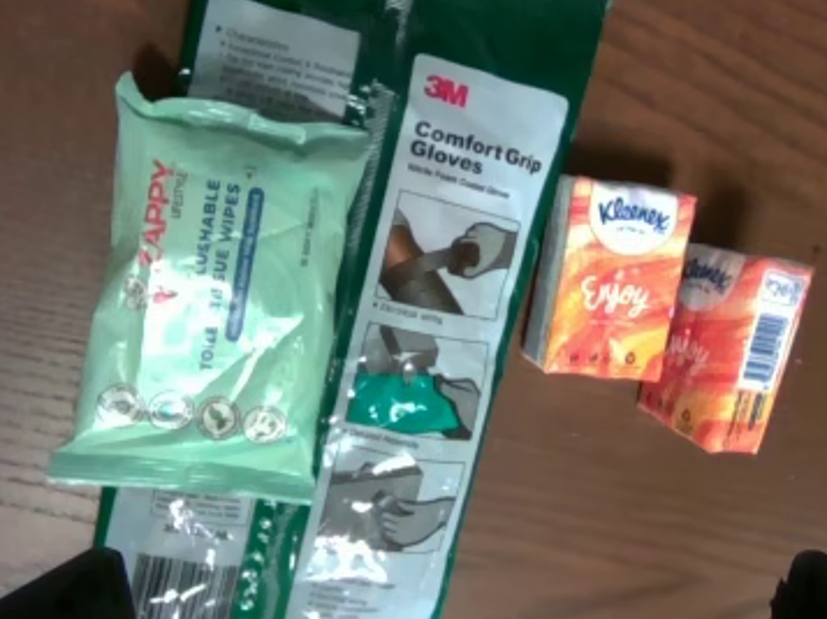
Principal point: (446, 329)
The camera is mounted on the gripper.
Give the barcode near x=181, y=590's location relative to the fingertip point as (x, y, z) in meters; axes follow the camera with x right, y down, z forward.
(-0.097, 0.061, 0.176)
